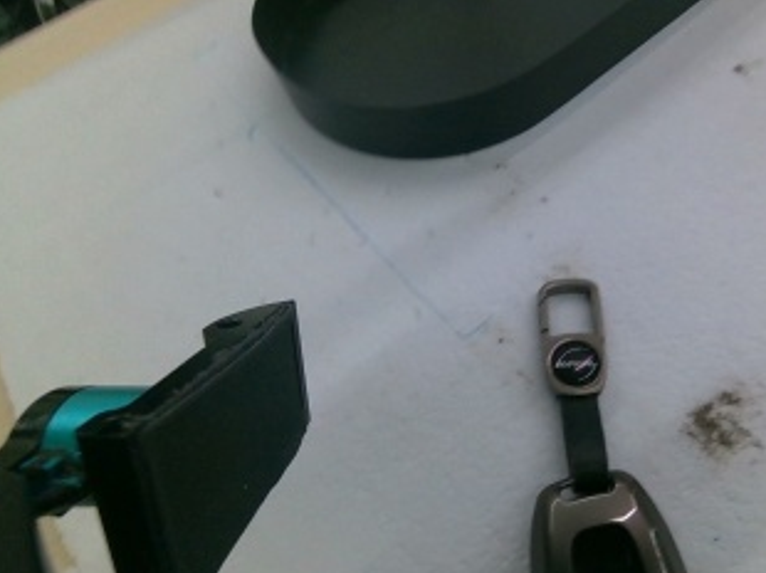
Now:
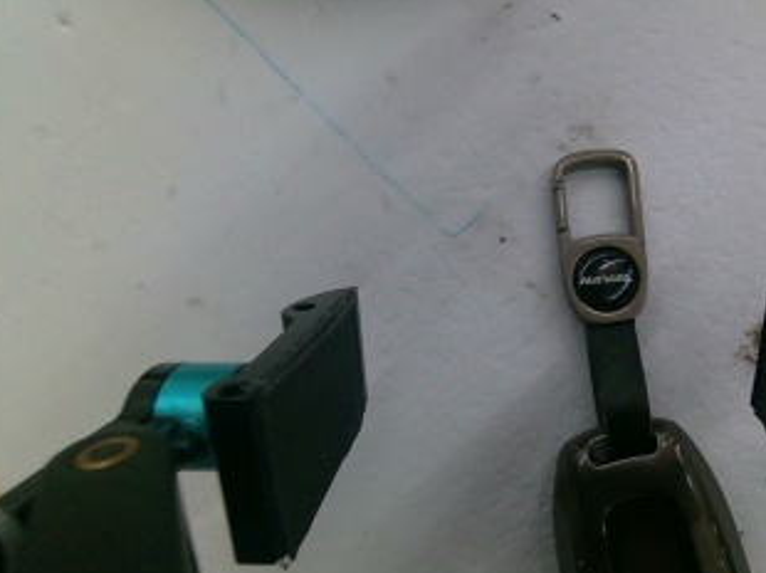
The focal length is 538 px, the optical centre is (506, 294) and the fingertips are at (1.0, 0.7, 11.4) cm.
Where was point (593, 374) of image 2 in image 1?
[566, 438]
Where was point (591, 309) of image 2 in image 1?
[564, 384]
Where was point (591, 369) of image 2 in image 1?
[565, 434]
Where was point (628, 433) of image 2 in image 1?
[590, 473]
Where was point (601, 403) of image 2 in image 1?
[573, 461]
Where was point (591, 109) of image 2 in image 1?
[568, 256]
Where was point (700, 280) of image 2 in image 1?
[649, 373]
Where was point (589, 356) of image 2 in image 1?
[563, 424]
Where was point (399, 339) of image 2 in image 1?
[415, 412]
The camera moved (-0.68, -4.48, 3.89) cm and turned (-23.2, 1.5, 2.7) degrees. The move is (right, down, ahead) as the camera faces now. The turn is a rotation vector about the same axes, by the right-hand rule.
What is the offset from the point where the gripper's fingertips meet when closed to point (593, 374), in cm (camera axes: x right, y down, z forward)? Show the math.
Match in image 1: (566, 438)
Lens distortion: small
Corrected for the turn = (566, 438) rotated by (23.2, -1.5, -2.7) degrees = (552, 214)
Shift in y = 214 - 374 = -160 px
Pixels from centre = 214 - 294 = -80 px
Depth = (focal length × move down - pixels from centre × move ahead) / shift = (538 × (-4.48) - (-80) × 3.89) / (-160) = (-2410.24 - (-311.2)) / (-160) = -2099.04 / (-160) = 13.1 cm
Right of the camera = (x - centre x) × depth / focal length = (593 - 506) × 13.1 / 538 = 2.1 cm
Down from the camera = (y - centre y) × depth / focal length = (374 - 294) × 13.1 / 538 = 1.9 cm
Offset = (right, down, depth) - fingertips = (2.1, 1.9, 13.1) - (1.0, 0.7, 11.4) = (1.1, 1.2, 1.7) cm
Would the fingertips close on that exact spot? maybe
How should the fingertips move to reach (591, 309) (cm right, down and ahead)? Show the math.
Match in image 1: (564, 384)
Lens distortion: small
Corrected for the turn = (564, 384) rotated by (23.2, -1.5, -2.7) degrees = (549, 160)
Shift in y = 160 - 309 = -149 px
Pixels from centre = 160 - 294 = -134 px
Depth = (focal length × move down - pixels from centre × move ahead) / shift = (538 × (-4.48) - (-134) × 3.89) / (-149) = (-2410.24 - (-521.26)) / (-149) = -1888.98 / (-149) = 12.7 cm
Right of the camera = (x - centre x) × depth / focal length = (591 - 506) × 12.7 / 538 = 2.0 cm
Down from the camera = (y - centre y) × depth / focal length = (309 - 294) × 12.7 / 538 = 0.4 cm
Offset = (right, down, depth) - fingertips = (2.0, 0.4, 12.7) - (1.0, 0.7, 11.4) = (1.0, -0.3, 1.3) cm
Would the fingertips close on that exact spot? maybe
